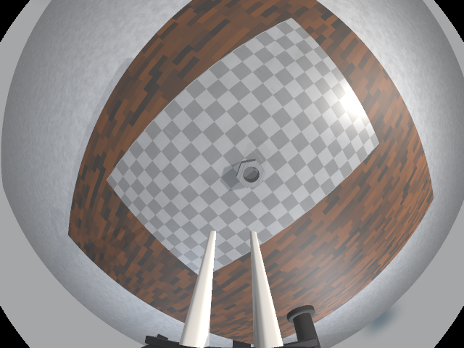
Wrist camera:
Operator: Is the nut located on the left relative to the gripper in this image? True or false?
Robot: false
Operator: gripper has to go right for the spot at pixel 213,306? True or false?
Robot: false
Operator: In this wrist-cam shot, is the spot at pixel 177,124 on the left or the right side of the fingers?
Robot: left
Operator: Find the depth of the nut. Measure in inches.
Robot: approximately 9.9 in
Operator: Is the spot at pixel 177,124 still farther away than 5 in along the line the tool tip is pointing? True or false?
Robot: true
